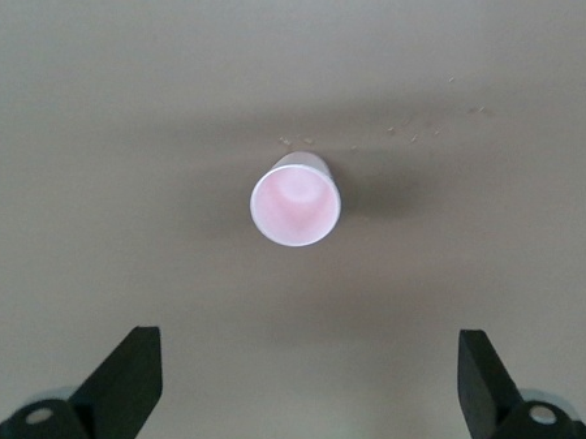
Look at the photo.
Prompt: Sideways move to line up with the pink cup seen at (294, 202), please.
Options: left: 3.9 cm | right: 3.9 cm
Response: left: 3.9 cm

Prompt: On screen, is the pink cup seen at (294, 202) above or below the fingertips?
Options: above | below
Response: above

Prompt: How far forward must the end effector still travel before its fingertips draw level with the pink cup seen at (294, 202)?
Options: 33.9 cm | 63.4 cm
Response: 33.9 cm

